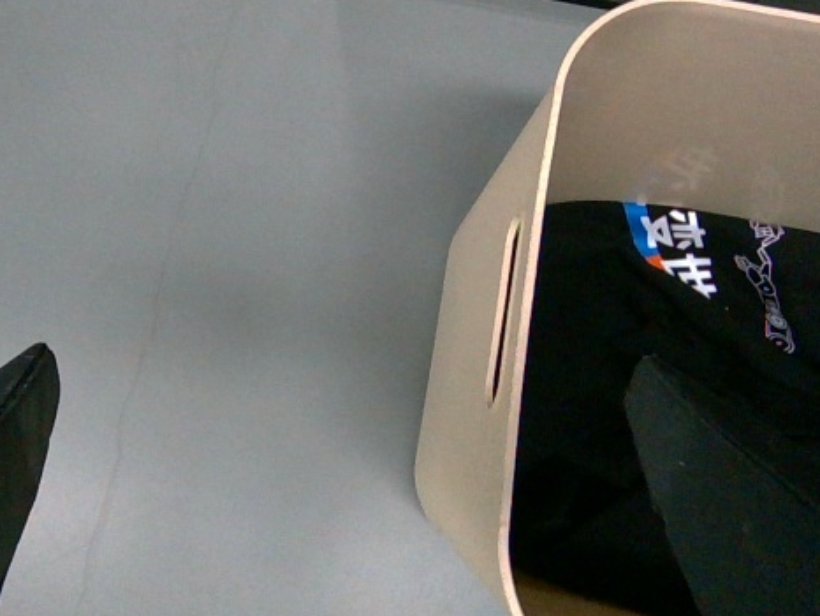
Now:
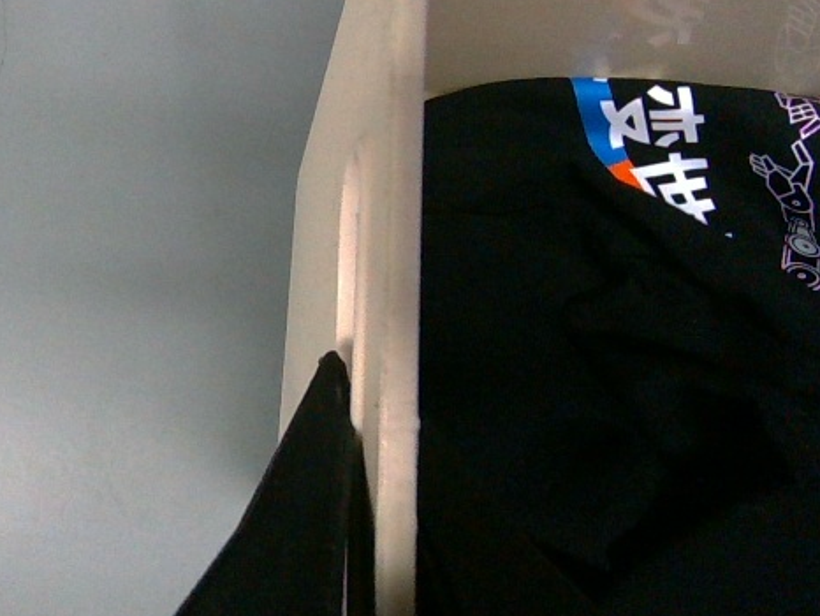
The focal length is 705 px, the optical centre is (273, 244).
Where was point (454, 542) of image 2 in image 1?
on the gripper
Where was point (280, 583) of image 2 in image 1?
on the gripper
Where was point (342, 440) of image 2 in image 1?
on the gripper
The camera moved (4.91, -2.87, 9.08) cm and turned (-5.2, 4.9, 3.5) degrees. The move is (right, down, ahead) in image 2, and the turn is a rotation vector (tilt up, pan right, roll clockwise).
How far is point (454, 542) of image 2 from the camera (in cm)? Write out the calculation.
Match in image 1: it moves with the camera, so can't triangulate
Estimated depth: about 6.5 cm
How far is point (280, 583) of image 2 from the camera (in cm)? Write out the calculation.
Match in image 1: it moves with the camera, so can't triangulate
Estimated depth: about 6.0 cm
